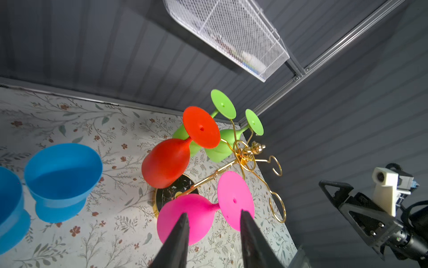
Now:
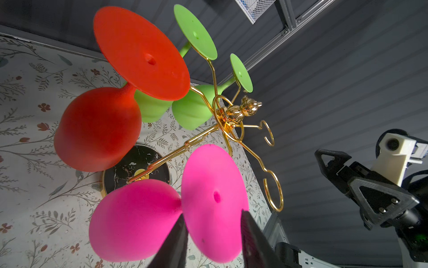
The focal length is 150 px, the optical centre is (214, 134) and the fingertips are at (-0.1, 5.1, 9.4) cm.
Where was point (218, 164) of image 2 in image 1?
[235, 183]
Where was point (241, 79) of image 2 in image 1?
[253, 126]
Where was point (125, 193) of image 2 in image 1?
[180, 200]
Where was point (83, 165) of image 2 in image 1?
[156, 183]
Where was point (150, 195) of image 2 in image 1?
[196, 202]
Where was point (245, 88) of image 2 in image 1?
[256, 133]
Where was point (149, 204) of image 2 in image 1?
[195, 207]
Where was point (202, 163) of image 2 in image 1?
[226, 182]
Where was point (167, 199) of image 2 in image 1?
[205, 205]
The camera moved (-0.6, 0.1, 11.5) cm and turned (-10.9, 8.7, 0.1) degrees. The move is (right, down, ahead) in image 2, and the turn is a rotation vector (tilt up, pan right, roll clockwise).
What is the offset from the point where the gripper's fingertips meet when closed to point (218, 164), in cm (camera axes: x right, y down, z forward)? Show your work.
Same point in image 1: (235, 183)
Lens distortion: small, but non-square pixels can throw off triangulation
Estimated depth ~ 12.3 cm
Right of the camera ~ 0.3 cm
Down from the camera ~ 2.3 cm
From the fingertips = (right, down, depth) - fingertips = (0.3, 2.3, 12.3) - (-0.1, 5.1, 9.4) = (0.4, -2.8, 2.9) cm
Between the fingers? no
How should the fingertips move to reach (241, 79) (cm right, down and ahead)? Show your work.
Same point in image 1: (253, 126)
Lens distortion: small, but non-square pixels can throw off triangulation
Estimated depth ~ 27.9 cm
Right of the camera ~ 5.1 cm
Down from the camera ~ -9.4 cm
From the fingertips = (right, down, depth) - fingertips = (5.1, -9.4, 27.9) - (-0.1, 5.1, 9.4) = (5.2, -14.5, 18.5) cm
Between the fingers? no
